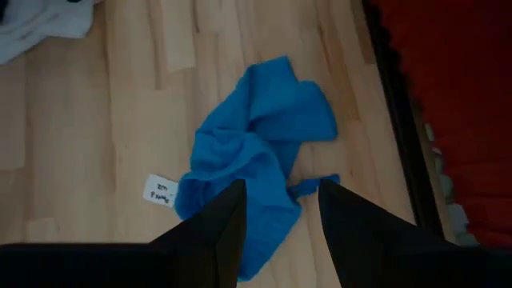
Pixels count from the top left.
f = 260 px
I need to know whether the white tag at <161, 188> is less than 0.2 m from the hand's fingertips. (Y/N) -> N
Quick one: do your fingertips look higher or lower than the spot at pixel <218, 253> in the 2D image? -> higher
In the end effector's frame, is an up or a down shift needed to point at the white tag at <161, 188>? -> down
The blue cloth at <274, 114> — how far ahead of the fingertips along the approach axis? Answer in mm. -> 217 mm
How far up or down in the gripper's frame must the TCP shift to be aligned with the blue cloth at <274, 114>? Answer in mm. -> down by 21 mm
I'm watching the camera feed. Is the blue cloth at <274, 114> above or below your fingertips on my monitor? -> above
